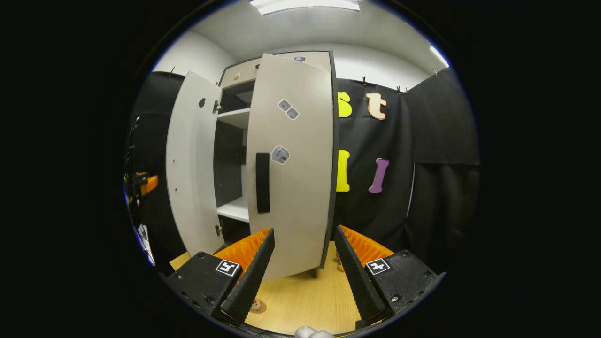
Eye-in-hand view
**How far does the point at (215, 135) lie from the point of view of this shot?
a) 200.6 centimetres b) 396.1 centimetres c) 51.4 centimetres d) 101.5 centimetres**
c

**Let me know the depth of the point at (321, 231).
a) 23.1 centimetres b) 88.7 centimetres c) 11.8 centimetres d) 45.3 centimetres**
d

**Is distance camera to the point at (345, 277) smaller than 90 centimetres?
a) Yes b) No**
a

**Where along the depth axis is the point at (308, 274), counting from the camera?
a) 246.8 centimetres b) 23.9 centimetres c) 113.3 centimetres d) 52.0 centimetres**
d

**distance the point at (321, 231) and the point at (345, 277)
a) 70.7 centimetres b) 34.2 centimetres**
b

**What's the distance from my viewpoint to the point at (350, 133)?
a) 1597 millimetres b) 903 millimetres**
b

